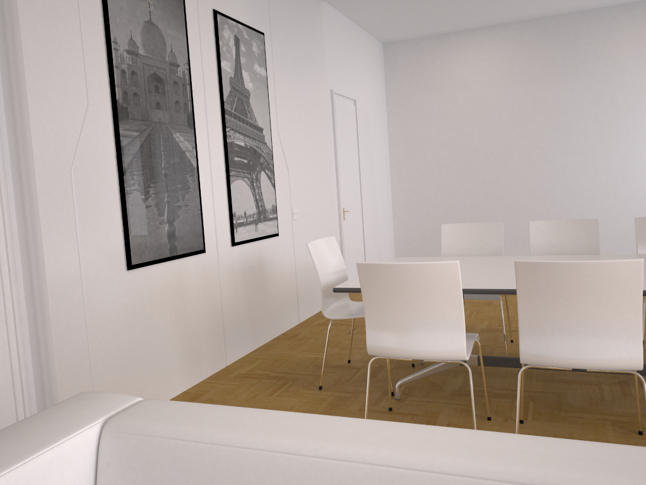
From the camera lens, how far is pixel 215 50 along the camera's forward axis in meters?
4.18

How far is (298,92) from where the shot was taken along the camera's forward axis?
5528 millimetres

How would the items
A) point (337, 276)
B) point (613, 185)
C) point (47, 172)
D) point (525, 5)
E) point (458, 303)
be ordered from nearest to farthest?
point (458, 303), point (47, 172), point (337, 276), point (525, 5), point (613, 185)

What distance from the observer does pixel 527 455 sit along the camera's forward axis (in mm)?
844

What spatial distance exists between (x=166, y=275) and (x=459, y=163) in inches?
240

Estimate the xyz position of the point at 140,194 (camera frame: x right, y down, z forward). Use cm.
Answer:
(-109, -22, 336)

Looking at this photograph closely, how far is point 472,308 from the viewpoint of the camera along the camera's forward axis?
5516mm

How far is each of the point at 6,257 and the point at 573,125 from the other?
7.54 meters

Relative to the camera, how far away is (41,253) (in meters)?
2.74

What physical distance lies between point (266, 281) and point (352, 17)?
14.0ft

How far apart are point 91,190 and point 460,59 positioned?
685 centimetres

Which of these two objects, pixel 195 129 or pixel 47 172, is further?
pixel 195 129

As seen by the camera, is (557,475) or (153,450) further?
(153,450)

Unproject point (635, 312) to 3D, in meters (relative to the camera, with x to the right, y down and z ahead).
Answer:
(1.25, 0.33, 2.24)

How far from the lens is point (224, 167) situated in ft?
13.9

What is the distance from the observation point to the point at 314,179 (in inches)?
229

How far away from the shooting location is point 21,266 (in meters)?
2.80

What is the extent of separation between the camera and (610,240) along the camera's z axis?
26.1 ft

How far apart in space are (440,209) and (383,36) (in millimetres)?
2800

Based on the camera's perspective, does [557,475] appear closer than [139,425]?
Yes

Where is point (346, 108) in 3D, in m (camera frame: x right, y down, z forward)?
(0.30, -1.56, 7.18)

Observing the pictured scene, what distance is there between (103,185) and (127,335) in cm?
87

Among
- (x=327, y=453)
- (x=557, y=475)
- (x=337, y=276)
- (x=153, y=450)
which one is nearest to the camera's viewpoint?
(x=557, y=475)
